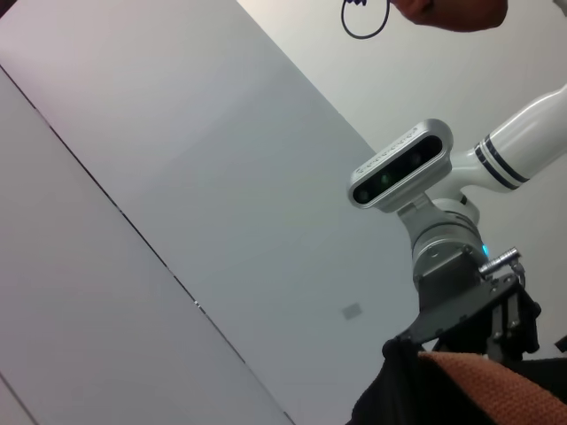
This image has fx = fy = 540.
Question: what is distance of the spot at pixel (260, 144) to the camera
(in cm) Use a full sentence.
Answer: The distance from the camera to the spot at pixel (260, 144) is 92.6 cm.

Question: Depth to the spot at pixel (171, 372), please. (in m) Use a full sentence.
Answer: The camera is separated from the spot at pixel (171, 372) by 0.735 m.

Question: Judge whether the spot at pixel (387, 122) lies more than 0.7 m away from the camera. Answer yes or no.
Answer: yes

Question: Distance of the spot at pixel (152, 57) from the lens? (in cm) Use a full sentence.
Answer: Looking through the camera, the spot at pixel (152, 57) is about 93.6 cm away.

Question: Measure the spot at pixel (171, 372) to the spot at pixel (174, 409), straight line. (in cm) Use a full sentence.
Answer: distance from the spot at pixel (171, 372) to the spot at pixel (174, 409) is roughly 5.9 cm

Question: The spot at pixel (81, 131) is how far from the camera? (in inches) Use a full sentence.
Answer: From where the picture was taken, the spot at pixel (81, 131) is about 36.9 in away.

